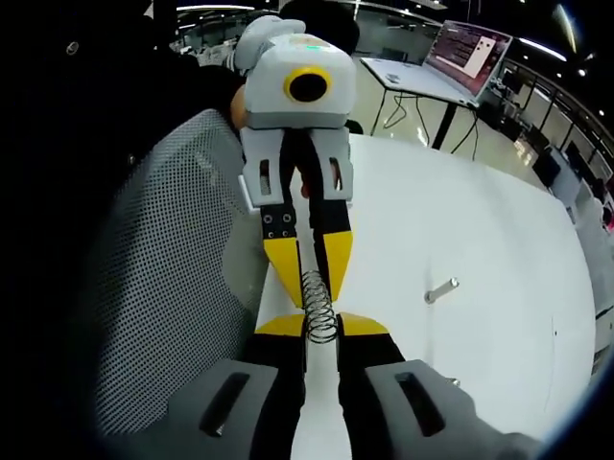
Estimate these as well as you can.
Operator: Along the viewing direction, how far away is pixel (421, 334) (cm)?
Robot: approximately 19.2cm
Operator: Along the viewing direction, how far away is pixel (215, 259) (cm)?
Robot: approximately 20.1cm
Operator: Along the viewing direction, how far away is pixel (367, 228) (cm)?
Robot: approximately 28.1cm
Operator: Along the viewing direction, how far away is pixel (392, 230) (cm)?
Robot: approximately 27.9cm
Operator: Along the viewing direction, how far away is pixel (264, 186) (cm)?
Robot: approximately 12.9cm
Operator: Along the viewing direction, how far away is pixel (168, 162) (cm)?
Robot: approximately 13.8cm
